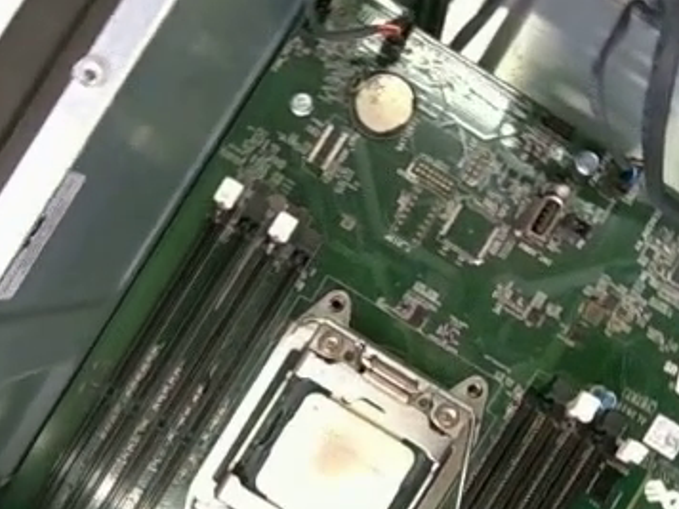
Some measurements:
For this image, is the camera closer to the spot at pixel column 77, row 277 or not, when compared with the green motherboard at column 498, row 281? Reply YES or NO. YES
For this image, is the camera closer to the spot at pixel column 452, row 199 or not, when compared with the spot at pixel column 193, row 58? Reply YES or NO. NO
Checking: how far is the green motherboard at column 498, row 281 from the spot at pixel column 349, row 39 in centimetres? 9.8 centimeters
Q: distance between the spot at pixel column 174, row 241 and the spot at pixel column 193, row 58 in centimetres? 9.1 centimeters
